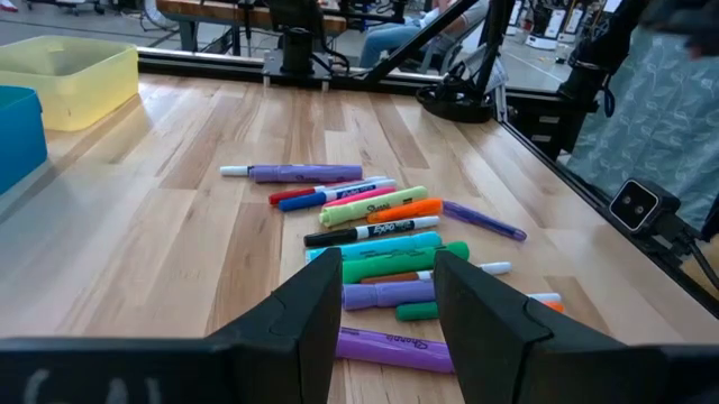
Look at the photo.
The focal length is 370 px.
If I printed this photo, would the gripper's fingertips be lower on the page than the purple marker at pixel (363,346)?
No.
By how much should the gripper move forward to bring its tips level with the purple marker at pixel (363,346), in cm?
Roughly 8.8 centimeters.
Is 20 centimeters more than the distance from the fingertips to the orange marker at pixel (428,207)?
no
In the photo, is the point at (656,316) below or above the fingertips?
In the photo, the point at (656,316) is below the fingertips.
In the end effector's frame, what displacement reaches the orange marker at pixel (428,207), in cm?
The hand-frame displacement from the fingertips to the orange marker at pixel (428,207) is 5.9 centimeters to the right, 7.6 centimeters down and 26.3 centimeters forward.
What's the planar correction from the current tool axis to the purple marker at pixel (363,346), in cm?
Move the gripper 0.9 centimeters to the left and 10.6 centimeters down.
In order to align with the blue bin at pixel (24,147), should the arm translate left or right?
Going by the photo, left.
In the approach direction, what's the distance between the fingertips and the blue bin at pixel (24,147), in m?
Something like 0.248 meters.
